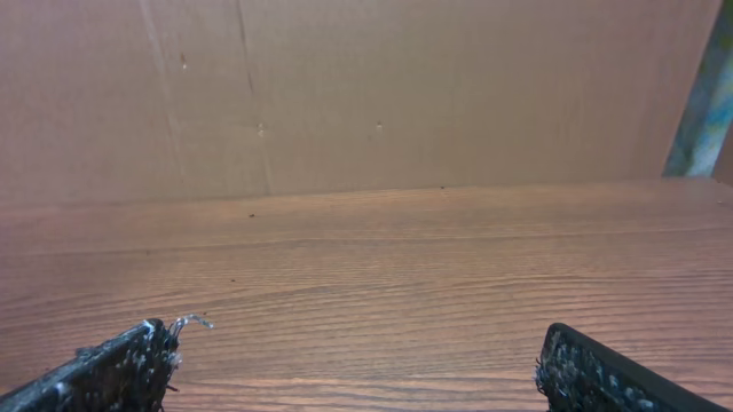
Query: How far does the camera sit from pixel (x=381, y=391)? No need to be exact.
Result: 29 centimeters.
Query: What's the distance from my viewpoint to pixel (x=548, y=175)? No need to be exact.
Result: 63 centimeters.
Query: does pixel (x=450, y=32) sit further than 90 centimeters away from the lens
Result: Nope.
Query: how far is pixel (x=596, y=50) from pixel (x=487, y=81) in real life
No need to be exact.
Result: 16 centimeters.
